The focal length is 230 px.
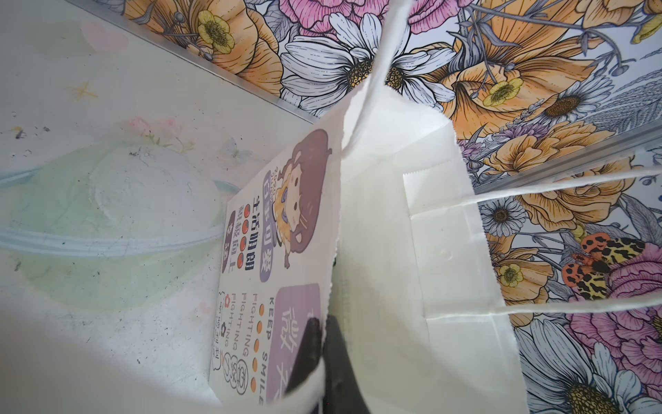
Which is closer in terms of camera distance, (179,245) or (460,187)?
(460,187)

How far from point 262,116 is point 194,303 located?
1.007ft

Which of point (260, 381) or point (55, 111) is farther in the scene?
point (55, 111)

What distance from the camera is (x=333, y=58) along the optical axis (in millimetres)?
415

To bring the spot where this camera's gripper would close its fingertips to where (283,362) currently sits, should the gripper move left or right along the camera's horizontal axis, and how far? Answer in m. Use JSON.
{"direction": "left", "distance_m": 0.018}

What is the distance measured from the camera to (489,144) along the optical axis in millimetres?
588

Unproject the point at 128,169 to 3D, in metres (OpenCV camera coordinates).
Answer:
(-0.247, -0.036, 0.295)

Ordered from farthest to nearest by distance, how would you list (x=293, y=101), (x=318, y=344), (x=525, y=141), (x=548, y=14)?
(x=525, y=141) → (x=293, y=101) → (x=548, y=14) → (x=318, y=344)

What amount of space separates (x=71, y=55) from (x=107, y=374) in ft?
1.198

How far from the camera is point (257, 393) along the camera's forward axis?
0.138m

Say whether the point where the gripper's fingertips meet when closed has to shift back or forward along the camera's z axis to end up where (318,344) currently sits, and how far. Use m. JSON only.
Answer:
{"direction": "back", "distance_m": 0.017}

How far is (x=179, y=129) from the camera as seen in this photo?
0.346 metres

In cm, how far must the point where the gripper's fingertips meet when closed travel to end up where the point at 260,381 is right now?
7.3

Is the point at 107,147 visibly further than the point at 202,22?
No

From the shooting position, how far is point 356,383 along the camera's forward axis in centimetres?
6.4

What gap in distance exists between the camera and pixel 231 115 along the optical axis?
0.400 meters

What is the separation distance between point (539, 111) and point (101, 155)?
769mm

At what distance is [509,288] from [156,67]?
0.953 meters

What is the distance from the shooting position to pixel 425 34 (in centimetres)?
37.3

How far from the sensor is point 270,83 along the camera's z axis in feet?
1.537

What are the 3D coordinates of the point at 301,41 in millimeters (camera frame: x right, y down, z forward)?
(-36, -250, 393)

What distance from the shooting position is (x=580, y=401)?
1.693 feet

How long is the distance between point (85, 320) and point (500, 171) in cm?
90.8

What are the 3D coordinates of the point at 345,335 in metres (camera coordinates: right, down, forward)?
(0.023, 0.125, 0.229)

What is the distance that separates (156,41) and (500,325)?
1.832ft

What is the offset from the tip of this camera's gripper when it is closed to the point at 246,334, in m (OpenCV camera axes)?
(-0.055, 0.041, 0.075)

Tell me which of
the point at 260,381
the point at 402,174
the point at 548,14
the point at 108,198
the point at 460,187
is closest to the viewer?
the point at 260,381
